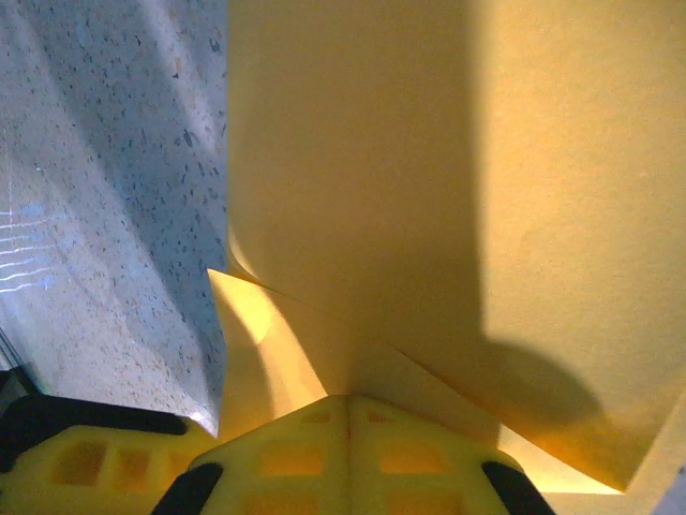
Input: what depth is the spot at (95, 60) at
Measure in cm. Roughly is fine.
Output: I'd estimate 14 centimeters.
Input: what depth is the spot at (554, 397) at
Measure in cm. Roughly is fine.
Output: I'd estimate 6 centimeters.
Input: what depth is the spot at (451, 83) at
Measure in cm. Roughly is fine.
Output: I'd estimate 6 centimeters.
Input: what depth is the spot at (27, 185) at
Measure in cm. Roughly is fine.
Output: I'd estimate 24 centimeters.
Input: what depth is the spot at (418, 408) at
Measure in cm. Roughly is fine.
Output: I'd estimate 8 centimeters.
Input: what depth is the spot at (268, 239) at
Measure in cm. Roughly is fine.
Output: I'd estimate 10 centimeters.
